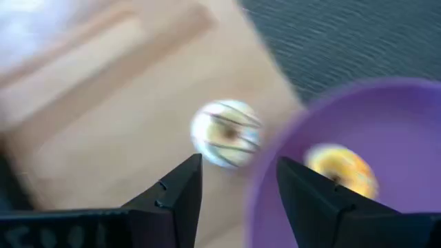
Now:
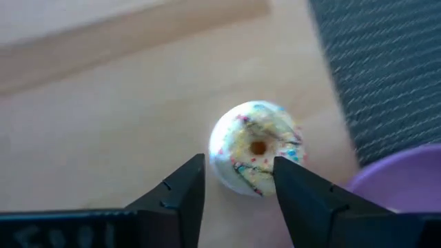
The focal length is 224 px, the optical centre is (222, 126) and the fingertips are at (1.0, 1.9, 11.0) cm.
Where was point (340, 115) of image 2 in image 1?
[284, 81]
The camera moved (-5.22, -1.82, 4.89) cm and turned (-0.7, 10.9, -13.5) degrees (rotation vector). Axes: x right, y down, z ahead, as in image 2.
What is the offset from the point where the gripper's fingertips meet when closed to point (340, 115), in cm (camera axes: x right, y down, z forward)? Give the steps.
Same point in image 1: (284, 81)
Lens distortion: small
Corrected for the turn = (284, 81) rotated by (0.7, -10.9, 13.5) degrees = (249, 90)
Disparity in x = 249 − 340 = -91 px
Pixels from centre = 249 − 222 = 27 px
Depth = (focal length × move right − pixels from centre × move ahead) ÷ disparity = (224 × (-5.22) − 27 × 4.89) ÷ (-91) = (-1169.28 − 132.03) ÷ (-91) = -1301.31 ÷ (-91) = 14.3 cm
Right of the camera = (x − centre x) × depth ÷ focal length = (340 − 222) × 14.3 ÷ 224 = 7.5 cm
Down from the camera = (y − centre y) × depth ÷ focal length = (115 − 126) × 14.3 ÷ 224 = -0.7 cm
From the fingertips = (right, down, depth) − fingertips = (7.5, -0.7, 14.3) − (1.0, 1.9, 11.0) = (6.5, -2.6, 3.3) cm
Between the fingers? no
